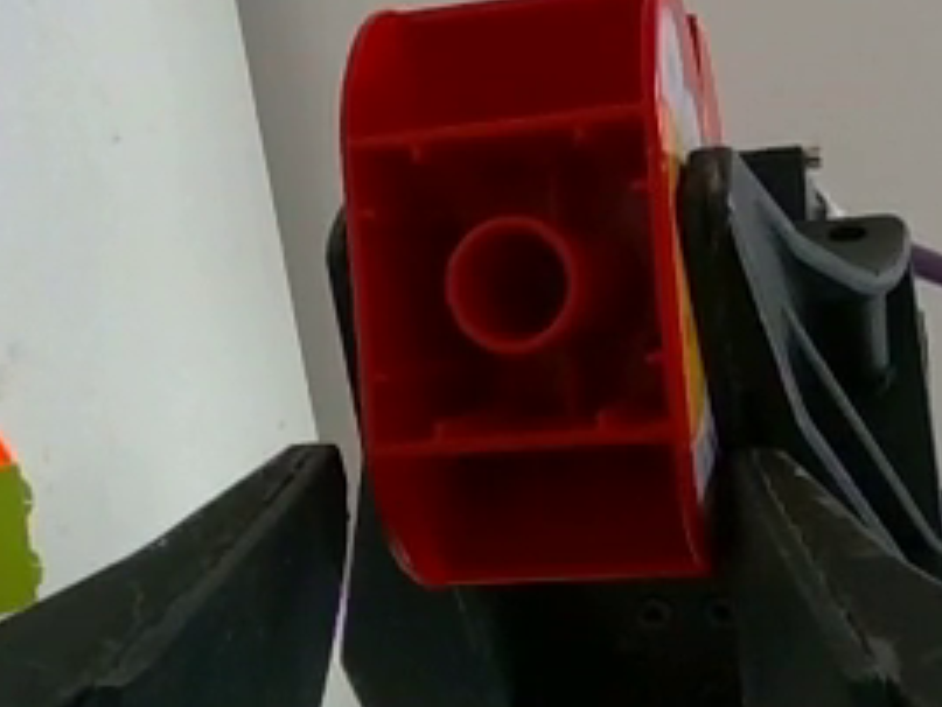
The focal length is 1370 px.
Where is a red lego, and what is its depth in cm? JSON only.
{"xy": [516, 131], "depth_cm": 13.6}
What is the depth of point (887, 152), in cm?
71.8
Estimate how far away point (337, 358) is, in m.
0.743
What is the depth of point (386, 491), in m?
0.141
